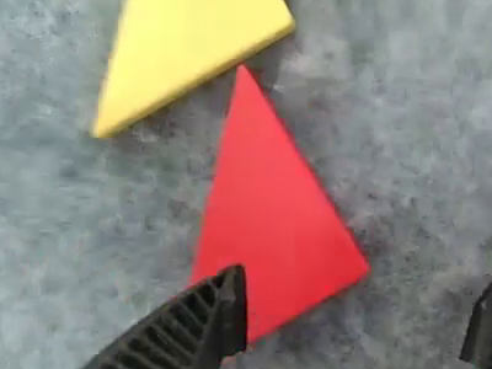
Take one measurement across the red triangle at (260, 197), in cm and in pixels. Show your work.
Actual span ≈ 4.1 cm
Edge pixels: (199, 236), (309, 167)
Span in the image = √((309 − 199)² + (236 − 167)²) = 130 px
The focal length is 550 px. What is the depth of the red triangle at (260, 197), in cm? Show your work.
Distance from the camera = focal length × actual span ÷ span in the image = 550 × 4.1 ÷ 130 = 17.3 cm
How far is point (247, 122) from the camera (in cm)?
17.3
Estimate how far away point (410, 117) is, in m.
0.167
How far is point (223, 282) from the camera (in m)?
0.127
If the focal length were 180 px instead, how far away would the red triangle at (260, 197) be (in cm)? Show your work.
Distance from the camera = focal length × actual span ÷ span in the image = 180 × 4.1 ÷ 130 = 5.7 cm
